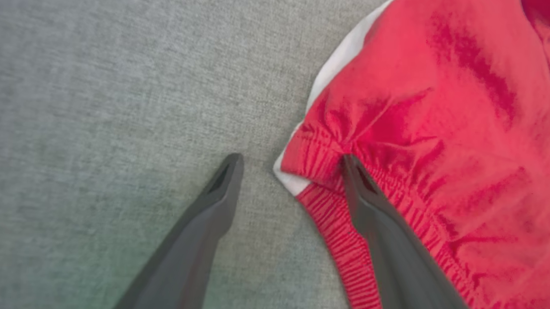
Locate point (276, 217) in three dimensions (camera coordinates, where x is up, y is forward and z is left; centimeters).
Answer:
(-2.5, 9.8, -0.1)

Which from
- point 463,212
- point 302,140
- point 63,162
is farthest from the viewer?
point 463,212

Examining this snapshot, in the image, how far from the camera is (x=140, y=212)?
0.081 m

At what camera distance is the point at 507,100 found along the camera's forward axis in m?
0.139

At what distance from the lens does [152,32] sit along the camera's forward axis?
0.280 feet

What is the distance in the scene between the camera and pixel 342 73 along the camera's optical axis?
4.27 inches

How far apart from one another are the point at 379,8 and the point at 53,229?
165mm

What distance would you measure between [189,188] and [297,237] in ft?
0.154

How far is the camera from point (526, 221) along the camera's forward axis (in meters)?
0.134

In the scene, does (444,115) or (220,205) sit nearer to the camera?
(220,205)

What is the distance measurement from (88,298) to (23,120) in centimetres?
5.6

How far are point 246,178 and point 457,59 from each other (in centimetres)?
13.5

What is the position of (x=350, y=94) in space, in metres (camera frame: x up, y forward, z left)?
(0.026, 0.105, -0.033)

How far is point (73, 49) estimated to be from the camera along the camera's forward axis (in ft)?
0.251

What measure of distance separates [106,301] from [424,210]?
13.3cm

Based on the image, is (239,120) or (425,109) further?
(425,109)

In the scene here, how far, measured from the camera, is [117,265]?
0.078 m

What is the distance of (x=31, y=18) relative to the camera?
0.239 ft

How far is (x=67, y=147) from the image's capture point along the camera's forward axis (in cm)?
7.4

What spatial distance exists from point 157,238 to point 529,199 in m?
0.196

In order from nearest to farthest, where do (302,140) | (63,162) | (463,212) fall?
(63,162) < (302,140) < (463,212)

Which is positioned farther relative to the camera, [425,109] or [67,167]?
[425,109]

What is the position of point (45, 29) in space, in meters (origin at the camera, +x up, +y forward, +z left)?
(0.039, 0.074, 0.071)
